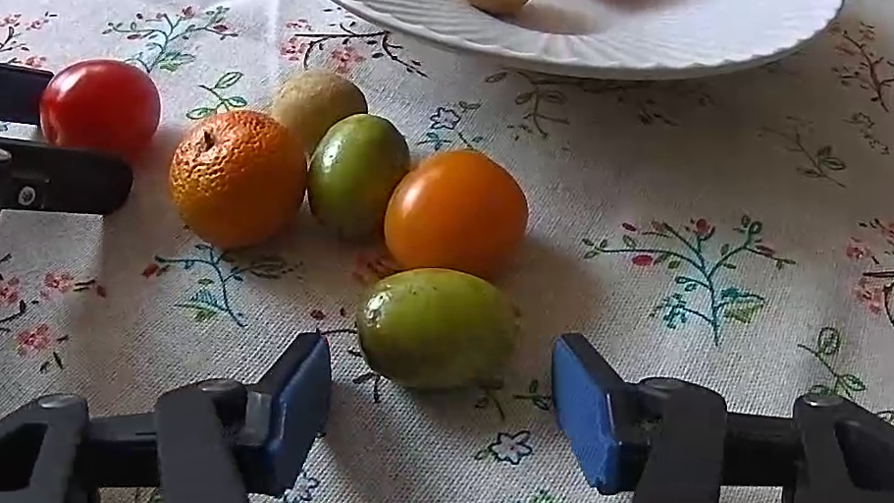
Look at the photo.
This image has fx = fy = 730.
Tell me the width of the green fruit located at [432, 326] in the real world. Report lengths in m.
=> ~0.034 m
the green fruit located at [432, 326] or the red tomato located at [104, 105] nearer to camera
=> The green fruit
